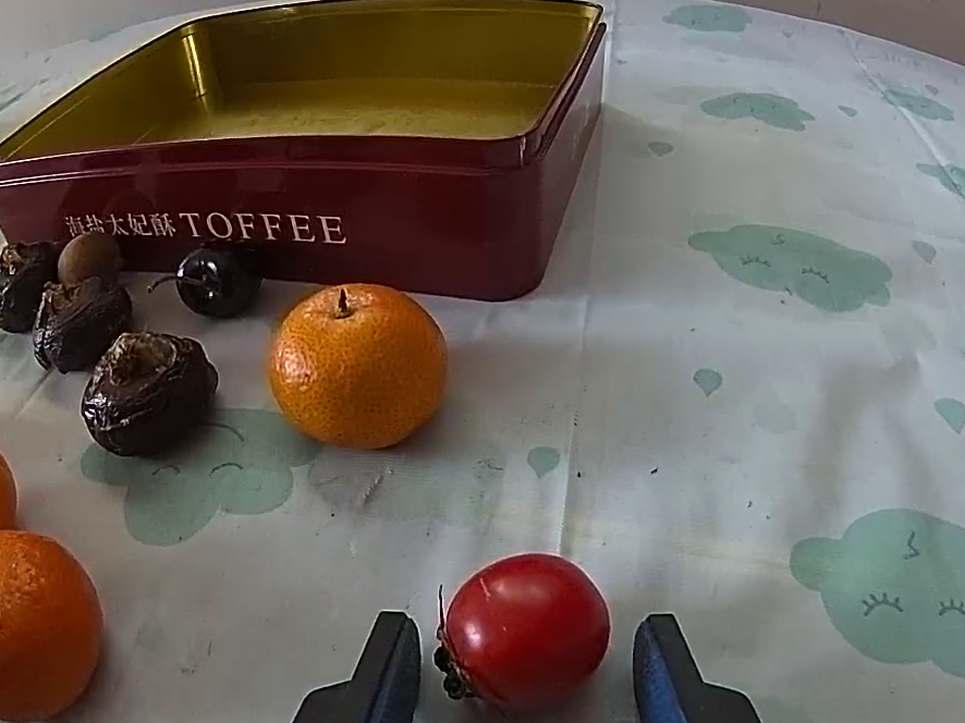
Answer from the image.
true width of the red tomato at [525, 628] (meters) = 0.028
